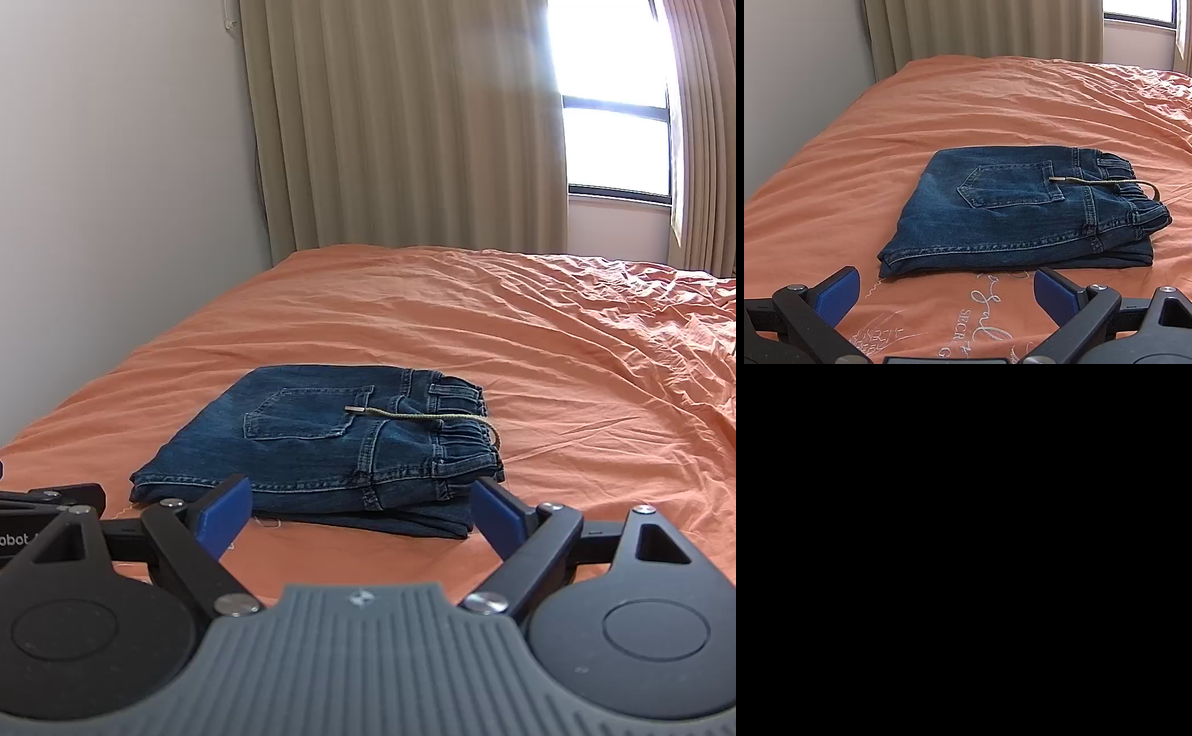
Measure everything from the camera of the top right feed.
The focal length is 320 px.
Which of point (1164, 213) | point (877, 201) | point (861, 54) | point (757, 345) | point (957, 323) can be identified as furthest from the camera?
point (861, 54)

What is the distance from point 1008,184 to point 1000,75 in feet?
2.224

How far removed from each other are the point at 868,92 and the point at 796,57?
1.859 ft

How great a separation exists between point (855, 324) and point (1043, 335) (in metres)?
0.169

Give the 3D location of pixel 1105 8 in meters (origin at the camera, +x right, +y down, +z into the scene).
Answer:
(0.884, -1.093, 1.679)

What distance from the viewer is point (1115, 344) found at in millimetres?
64

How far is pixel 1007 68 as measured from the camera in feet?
3.576

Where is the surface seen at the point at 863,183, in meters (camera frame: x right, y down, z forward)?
(-0.159, 0.002, 0.472)

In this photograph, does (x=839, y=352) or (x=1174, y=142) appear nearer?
(x=839, y=352)

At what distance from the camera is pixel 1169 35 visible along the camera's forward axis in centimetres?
159.8

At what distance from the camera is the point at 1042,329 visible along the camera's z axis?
10.06 inches

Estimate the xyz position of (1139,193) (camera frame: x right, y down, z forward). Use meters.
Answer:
(0.213, 0.013, 0.360)

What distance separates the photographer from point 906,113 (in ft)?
2.447

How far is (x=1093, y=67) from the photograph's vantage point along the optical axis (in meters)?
1.112

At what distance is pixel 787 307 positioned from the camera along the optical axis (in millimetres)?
78

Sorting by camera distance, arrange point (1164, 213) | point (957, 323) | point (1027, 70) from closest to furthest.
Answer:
point (957, 323) → point (1164, 213) → point (1027, 70)

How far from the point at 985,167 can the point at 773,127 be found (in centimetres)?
103.5

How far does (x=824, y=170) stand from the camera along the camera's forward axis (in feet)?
1.750

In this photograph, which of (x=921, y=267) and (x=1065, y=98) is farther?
(x=1065, y=98)

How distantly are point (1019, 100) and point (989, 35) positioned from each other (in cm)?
110.9

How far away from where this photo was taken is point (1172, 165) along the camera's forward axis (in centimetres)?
51.6

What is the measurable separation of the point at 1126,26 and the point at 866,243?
1978 mm
